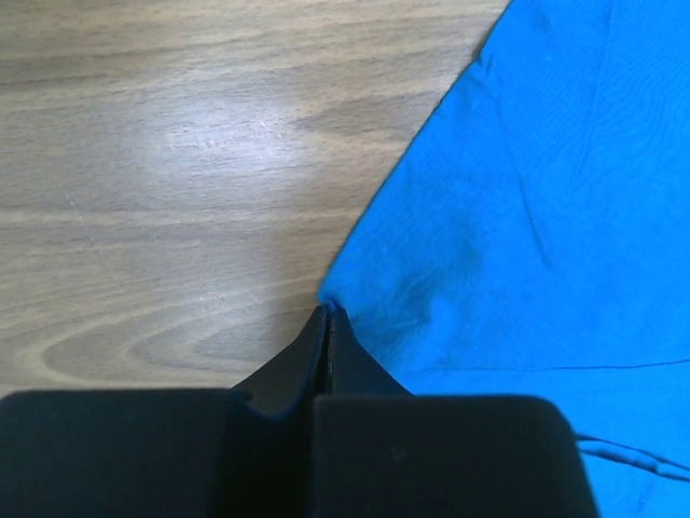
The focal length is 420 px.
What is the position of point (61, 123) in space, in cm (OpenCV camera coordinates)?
(-8.9, -4.4, 13.0)

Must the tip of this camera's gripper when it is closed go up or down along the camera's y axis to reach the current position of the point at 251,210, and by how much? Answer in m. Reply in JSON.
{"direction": "up", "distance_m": 0.036}

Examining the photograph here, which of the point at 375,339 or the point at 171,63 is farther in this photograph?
the point at 375,339

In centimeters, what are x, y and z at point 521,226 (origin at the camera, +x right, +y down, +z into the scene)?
(5.9, -1.3, 14.3)

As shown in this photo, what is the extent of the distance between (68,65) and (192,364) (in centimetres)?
10.5

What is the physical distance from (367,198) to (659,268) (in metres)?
0.107

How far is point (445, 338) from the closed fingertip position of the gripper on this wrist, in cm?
4.3

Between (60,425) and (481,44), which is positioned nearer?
(60,425)

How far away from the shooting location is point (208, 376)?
0.524 feet

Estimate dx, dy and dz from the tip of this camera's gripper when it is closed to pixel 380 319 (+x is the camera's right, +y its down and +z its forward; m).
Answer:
(0.018, 0.001, 0.003)

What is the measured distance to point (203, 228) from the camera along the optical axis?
14.1 cm

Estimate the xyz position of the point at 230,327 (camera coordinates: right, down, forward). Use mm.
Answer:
(-43, 23, 153)

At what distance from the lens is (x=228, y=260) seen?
0.145 m

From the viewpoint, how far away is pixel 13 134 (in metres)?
0.130

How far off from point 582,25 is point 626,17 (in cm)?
1.3

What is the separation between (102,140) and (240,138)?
0.044 m

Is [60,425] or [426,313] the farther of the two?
[426,313]

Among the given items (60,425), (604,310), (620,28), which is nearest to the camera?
(60,425)

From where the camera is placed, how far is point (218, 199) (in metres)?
0.138

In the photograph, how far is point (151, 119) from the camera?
0.426 feet

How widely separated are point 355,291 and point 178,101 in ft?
0.272

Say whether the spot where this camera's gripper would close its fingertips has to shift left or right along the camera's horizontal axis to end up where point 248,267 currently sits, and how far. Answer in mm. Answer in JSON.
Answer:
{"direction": "left", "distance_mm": 28}

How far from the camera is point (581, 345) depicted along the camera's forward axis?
0.518 ft

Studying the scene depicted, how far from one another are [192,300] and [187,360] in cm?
2.5

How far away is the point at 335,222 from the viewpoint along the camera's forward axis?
14.2 cm

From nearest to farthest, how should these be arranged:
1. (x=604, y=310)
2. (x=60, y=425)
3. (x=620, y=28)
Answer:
(x=60, y=425)
(x=620, y=28)
(x=604, y=310)

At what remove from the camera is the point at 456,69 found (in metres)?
0.127
